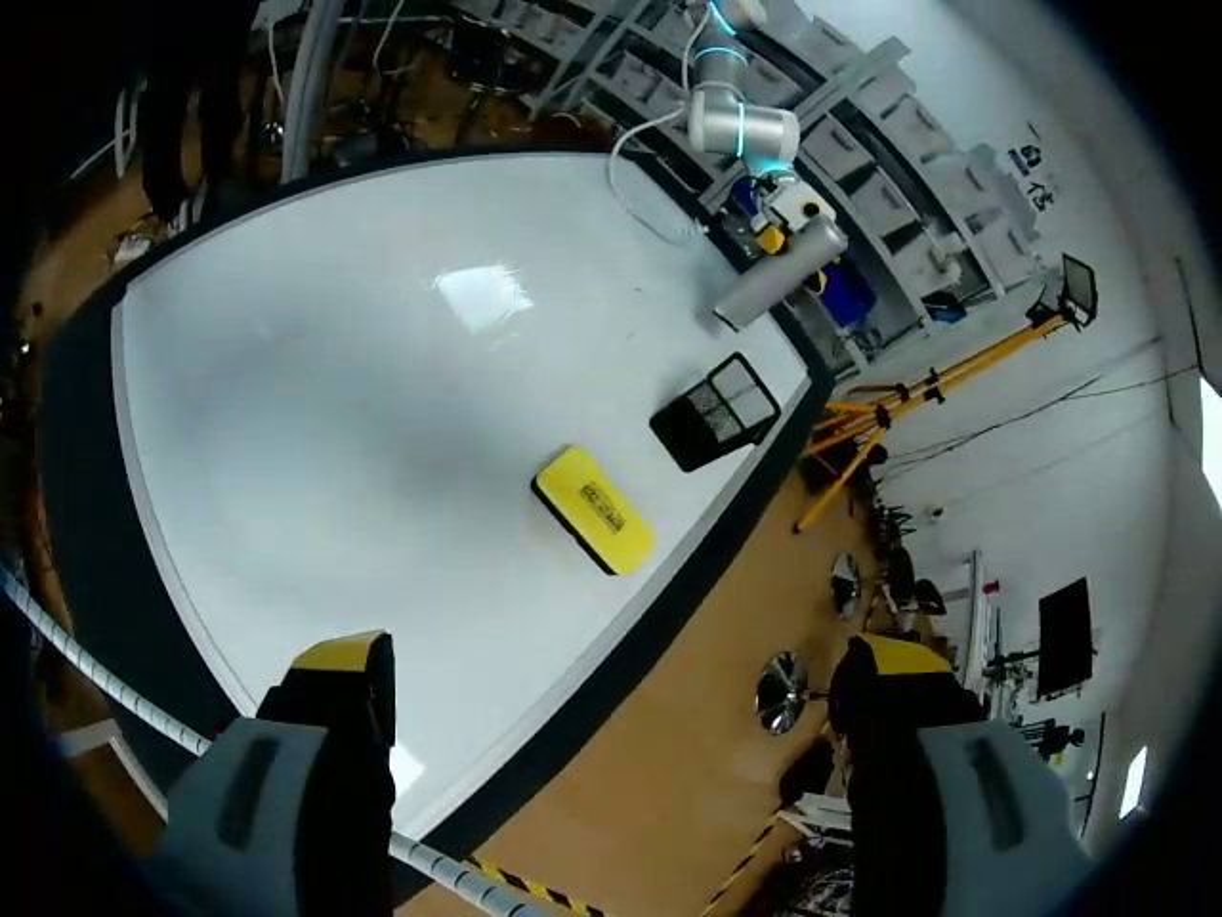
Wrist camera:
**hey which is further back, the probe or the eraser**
probe

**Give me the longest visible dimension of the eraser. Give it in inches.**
4.5

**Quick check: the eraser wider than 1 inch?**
Yes.

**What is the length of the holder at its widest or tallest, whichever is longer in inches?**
4.9

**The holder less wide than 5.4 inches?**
Yes.

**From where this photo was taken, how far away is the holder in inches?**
14.1

